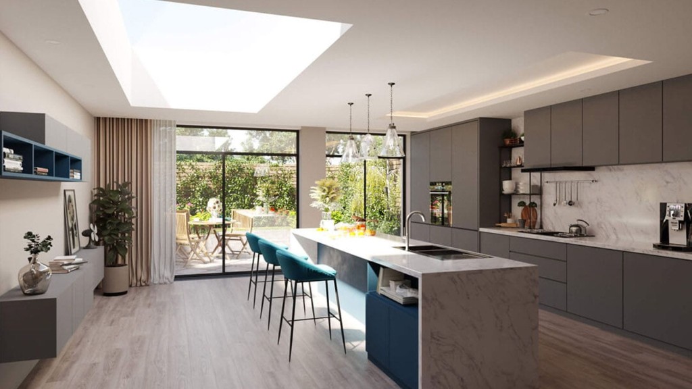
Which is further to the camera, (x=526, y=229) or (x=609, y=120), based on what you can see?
(x=526, y=229)

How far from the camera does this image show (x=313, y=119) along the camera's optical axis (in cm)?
689

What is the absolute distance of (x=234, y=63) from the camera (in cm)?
578

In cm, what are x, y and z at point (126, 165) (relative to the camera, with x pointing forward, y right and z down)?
(681, -316, -41)

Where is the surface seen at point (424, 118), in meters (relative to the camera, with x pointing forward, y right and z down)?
(7.01, 1.17, -1.13)

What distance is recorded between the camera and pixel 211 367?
3686mm

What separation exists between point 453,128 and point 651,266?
137 inches

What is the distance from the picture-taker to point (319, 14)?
9.17ft

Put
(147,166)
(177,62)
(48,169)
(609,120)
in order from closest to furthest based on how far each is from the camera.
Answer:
(48,169) < (609,120) < (177,62) < (147,166)

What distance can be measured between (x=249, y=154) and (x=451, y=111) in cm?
323

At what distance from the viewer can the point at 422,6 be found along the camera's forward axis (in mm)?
2680

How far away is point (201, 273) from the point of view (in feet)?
24.3

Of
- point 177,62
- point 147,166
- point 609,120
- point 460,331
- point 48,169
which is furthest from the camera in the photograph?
point 147,166

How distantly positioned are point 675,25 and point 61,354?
203 inches

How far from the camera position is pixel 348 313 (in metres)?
5.00

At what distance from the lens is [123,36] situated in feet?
15.2

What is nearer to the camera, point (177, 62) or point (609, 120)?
point (609, 120)

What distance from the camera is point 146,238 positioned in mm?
6926

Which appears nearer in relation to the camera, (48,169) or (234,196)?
(48,169)

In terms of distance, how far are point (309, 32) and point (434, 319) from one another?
248 centimetres

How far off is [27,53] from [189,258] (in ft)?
14.3

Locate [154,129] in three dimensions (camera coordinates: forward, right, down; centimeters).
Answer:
(694, -281, -96)

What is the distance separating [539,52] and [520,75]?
1.40 meters
